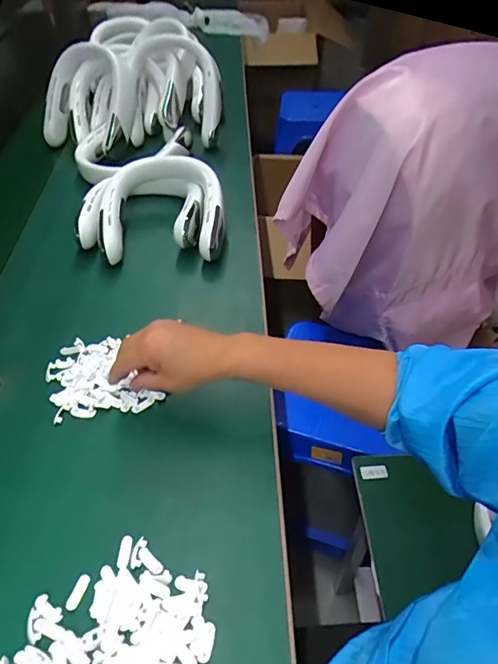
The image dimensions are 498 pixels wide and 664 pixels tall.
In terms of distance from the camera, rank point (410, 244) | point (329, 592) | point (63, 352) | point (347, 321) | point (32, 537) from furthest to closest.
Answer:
point (329, 592) → point (347, 321) → point (410, 244) → point (63, 352) → point (32, 537)

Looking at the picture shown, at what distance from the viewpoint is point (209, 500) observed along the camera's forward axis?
48.3 centimetres

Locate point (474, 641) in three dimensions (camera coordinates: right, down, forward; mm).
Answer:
(126, 174, 271)

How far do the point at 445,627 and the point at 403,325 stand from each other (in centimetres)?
66.7

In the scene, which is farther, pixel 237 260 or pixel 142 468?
pixel 237 260

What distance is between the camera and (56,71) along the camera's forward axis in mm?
989

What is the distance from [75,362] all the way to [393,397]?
0.38 meters

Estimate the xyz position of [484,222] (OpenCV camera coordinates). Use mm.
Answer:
(382, -179, 785)

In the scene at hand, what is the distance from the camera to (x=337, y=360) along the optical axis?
0.47 metres

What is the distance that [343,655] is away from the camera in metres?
0.50

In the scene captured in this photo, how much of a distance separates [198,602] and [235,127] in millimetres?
1047

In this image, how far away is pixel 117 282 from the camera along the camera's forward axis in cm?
70.6

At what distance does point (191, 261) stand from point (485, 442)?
508 millimetres

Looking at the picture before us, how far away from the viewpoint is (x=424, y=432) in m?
0.41

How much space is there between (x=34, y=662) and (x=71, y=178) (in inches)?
30.12

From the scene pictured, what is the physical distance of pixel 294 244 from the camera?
0.99 metres

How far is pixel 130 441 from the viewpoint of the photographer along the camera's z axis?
1.735 feet

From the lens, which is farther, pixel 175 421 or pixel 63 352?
pixel 63 352

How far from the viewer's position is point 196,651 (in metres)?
0.39

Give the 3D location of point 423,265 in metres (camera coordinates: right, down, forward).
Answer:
(0.314, -0.120, 0.868)

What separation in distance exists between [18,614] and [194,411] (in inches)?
9.75

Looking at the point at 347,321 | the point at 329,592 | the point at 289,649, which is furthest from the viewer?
the point at 329,592

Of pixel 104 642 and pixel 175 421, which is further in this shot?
pixel 175 421
